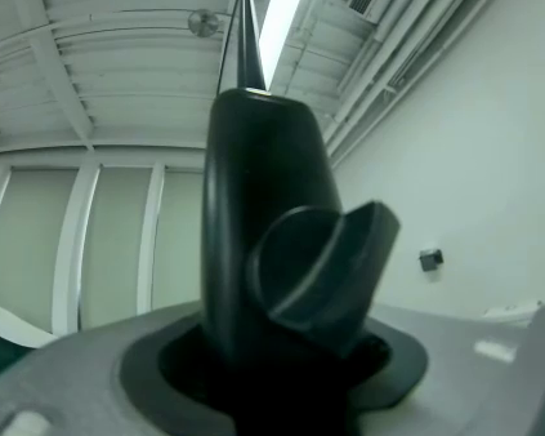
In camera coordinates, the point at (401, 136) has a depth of 1.54 meters.
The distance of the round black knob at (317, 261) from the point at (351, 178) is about 2.40 meters.
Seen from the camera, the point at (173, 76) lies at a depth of 1.35 meters.
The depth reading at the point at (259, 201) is 0.08 meters.
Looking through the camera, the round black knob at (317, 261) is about 0.08 meters away.
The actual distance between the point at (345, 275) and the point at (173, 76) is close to 2.02 meters.
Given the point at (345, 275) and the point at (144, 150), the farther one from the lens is the point at (144, 150).
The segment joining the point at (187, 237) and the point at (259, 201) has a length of 2.06 meters.
